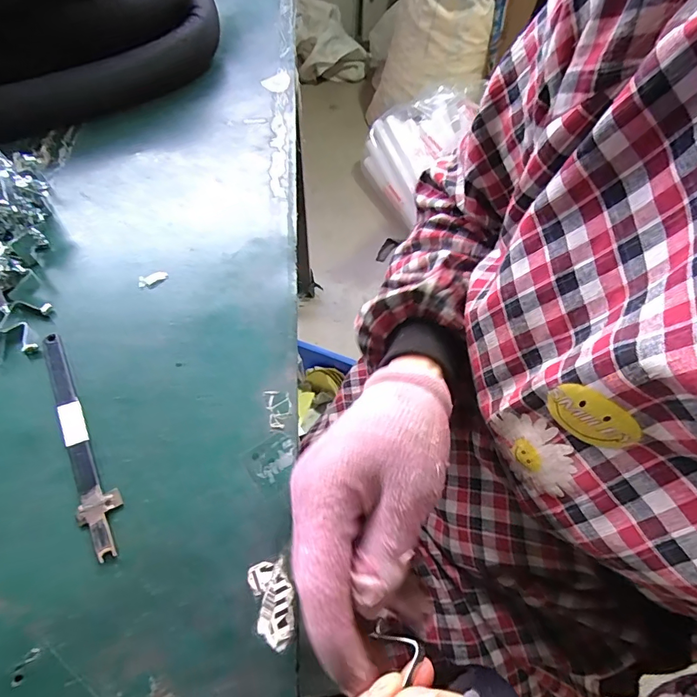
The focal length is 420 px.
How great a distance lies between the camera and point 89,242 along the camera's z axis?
0.39m

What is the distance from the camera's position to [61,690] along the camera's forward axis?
21.0 centimetres

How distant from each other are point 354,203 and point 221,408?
53.26 inches

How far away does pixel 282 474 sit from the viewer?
0.27m

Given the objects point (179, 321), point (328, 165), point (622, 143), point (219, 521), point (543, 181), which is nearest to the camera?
point (622, 143)

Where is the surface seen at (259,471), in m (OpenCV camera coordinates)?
(-0.057, 0.079, 0.271)

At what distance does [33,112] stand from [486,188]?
1.577ft

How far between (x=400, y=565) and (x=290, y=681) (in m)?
0.09

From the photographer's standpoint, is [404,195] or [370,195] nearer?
[404,195]

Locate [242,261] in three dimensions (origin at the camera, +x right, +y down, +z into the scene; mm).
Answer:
(-95, -78, 379)

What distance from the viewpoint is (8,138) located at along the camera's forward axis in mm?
460

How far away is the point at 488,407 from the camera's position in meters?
0.25

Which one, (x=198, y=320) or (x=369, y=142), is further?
(x=369, y=142)

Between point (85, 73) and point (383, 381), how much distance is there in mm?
503

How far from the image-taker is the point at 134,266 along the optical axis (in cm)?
36.6

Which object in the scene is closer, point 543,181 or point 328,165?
point 543,181

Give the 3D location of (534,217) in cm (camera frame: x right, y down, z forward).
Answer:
(9.5, -6.7, 21.7)

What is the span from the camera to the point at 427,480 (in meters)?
0.20

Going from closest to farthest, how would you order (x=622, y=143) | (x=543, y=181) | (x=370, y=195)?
(x=622, y=143)
(x=543, y=181)
(x=370, y=195)

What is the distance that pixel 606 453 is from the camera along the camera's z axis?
20.0 centimetres

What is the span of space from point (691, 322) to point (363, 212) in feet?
4.60

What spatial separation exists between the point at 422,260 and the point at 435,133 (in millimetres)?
1229

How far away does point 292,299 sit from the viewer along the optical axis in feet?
1.15
